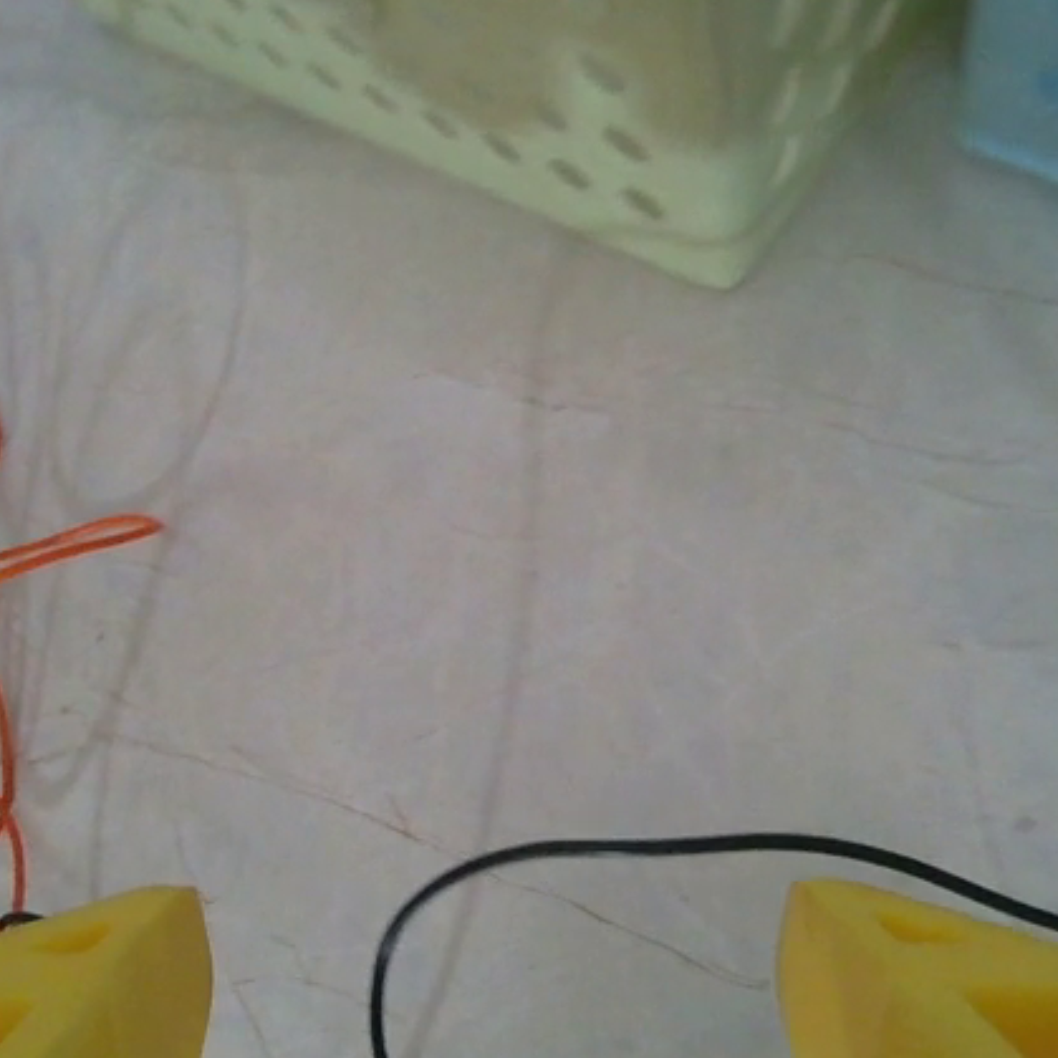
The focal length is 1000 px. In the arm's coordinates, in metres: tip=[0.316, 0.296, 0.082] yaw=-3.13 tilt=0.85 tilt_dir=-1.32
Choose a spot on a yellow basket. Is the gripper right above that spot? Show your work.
Yellow basket: pixel (652, 102)
Where the gripper would land: (603, 932)
Error right in the picture ~ 0.021 m
Error up in the picture ~ 0.101 m
Picture right, in the arm's axes = (cos(yaw), sin(yaw)) = (cos(-3.13), sin(-3.13)) = (-1.000, -0.012)
Picture up, in the arm's axes = (-sin(yaw), cos(yaw)) = (0.012, -1.000)
Move = error right * picture right + error up * picture up = 0.021 * (-1.000, -0.012) + 0.101 * (0.012, -1.000) = (-0.020, -0.101) m
Target = tip + move = (0.316, 0.296) + (-0.020, -0.101) = (0.296, 0.195) m
Distance to move = sqrt((-0.020)**2 + (-0.101)**2) = 0.103 m
Lined up (within 0.02 m)? 0.103 >= 0.02, so no
